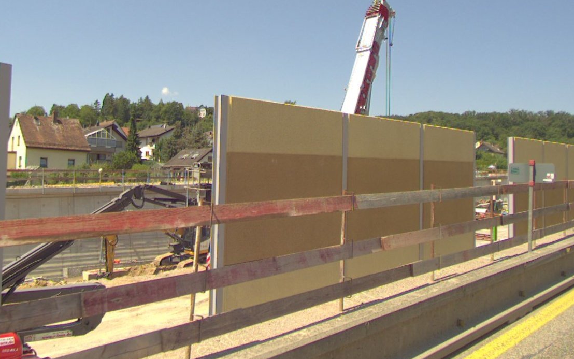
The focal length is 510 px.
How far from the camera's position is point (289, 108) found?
1333 centimetres

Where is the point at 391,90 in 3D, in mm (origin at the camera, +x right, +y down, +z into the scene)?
(5625, -4703, 29500)

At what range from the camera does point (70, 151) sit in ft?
213

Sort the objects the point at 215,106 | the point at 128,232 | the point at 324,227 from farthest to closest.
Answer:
the point at 128,232 → the point at 324,227 → the point at 215,106

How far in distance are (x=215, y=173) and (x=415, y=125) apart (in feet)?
31.1

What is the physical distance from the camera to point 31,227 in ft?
93.7

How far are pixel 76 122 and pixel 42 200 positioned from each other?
43294 millimetres

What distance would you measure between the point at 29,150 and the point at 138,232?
3531cm

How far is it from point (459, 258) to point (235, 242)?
12.6m

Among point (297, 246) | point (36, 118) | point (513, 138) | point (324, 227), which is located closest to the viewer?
point (297, 246)

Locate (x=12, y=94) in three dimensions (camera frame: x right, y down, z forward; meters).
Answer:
(-4.41, -1.32, 7.66)

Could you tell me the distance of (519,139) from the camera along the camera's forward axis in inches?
1073

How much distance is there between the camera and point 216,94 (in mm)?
11555

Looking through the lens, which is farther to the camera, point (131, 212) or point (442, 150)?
point (131, 212)

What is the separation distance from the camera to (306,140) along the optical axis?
1390 centimetres

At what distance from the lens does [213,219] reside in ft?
37.3

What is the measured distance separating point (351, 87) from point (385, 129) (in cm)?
999

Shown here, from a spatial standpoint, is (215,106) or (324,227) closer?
(215,106)

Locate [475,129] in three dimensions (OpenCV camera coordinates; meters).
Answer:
(7.67, -2.03, 22.94)

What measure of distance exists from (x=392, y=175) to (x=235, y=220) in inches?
288

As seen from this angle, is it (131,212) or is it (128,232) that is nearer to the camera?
(131,212)

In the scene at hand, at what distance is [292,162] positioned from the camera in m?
13.4

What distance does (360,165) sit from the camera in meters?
16.0
